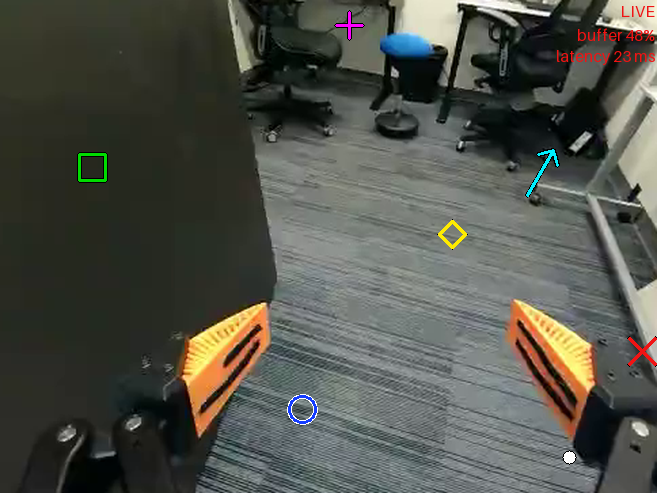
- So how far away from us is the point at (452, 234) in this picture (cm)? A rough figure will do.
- It's roughly 148 centimeters from the lens.
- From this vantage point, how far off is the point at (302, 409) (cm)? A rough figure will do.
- The point at (302, 409) sits about 97 centimeters away.
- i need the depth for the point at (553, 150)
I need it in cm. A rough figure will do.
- 209 centimeters or so.
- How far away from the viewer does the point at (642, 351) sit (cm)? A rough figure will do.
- Looks like 101 centimeters.
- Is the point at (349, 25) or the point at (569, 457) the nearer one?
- The point at (569, 457) sits closer.
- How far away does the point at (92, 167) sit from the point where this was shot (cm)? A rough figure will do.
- The point at (92, 167) sits about 45 centimeters away.
